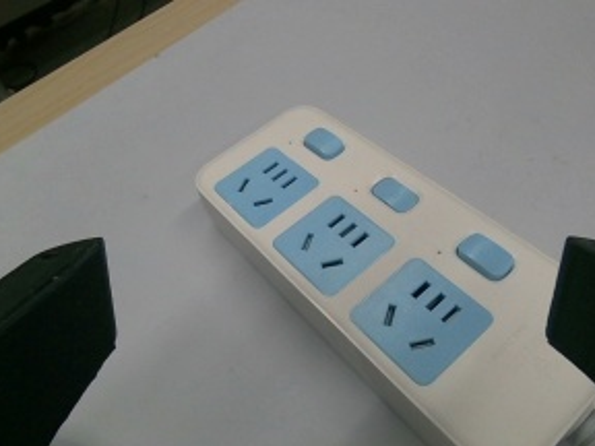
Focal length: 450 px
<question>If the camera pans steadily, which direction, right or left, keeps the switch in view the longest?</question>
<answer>right</answer>
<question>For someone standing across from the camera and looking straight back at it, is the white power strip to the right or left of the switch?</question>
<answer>right</answer>
